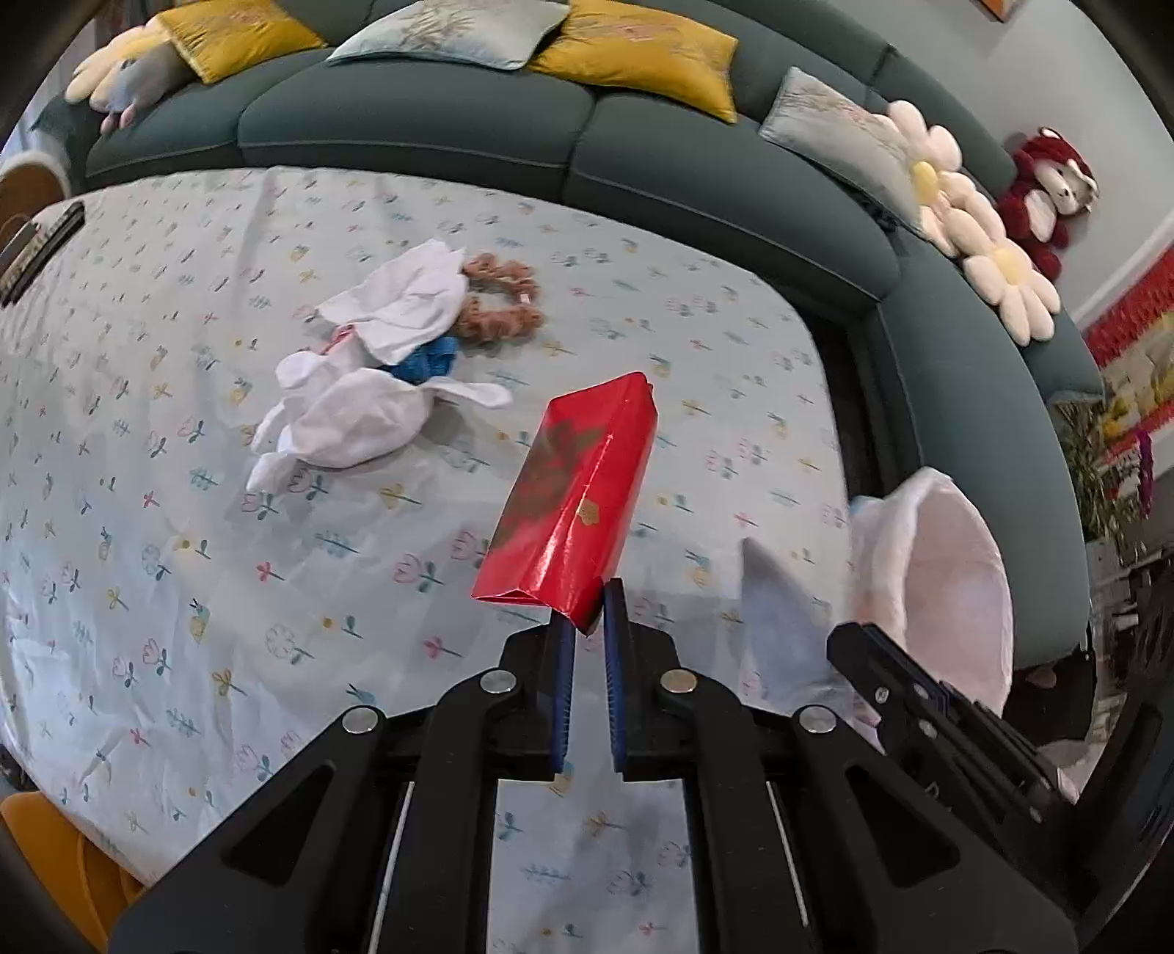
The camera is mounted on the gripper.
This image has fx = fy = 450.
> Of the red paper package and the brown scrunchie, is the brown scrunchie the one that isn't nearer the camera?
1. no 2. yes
2
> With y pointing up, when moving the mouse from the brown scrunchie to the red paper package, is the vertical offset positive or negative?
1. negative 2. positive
1
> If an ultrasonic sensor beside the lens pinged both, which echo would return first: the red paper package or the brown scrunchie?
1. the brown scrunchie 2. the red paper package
2
